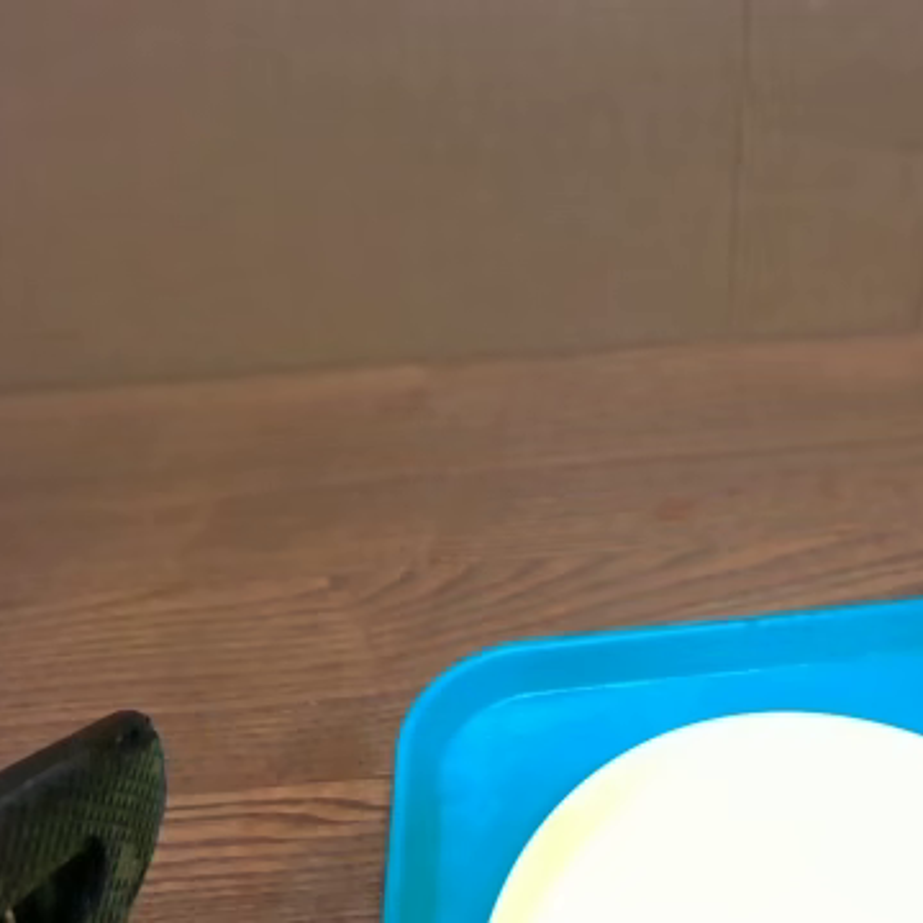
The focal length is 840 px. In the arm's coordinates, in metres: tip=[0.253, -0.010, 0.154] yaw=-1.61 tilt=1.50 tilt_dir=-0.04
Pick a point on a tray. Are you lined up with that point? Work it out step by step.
Tray: pixel (539, 708)
Spot straight below the gripper: below the picture
Error right in the picture ~ -0.015 m
Error up in the picture ~ 0.164 m
Picture right, in the arm's axes = (cos(yaw), sin(yaw)) = (cos(-1.61), sin(-1.61)) = (-0.039, -0.999)
Picture up, in the arm's axes = (-sin(yaw), cos(yaw)) = (0.999, -0.039)
Move = error right * picture right + error up * picture up = -0.015 * (-0.039, -0.999) + 0.164 * (0.999, -0.039) = (0.164, 0.009) m
New position = tip + move = (0.253, -0.010) + (0.164, 0.009) = (0.417, -0.001) m
Distance to move = sqrt(0.164**2 + 0.009**2) = 0.164 m
Lined up (within 0.02 m)? 0.164 >= 0.02, so no
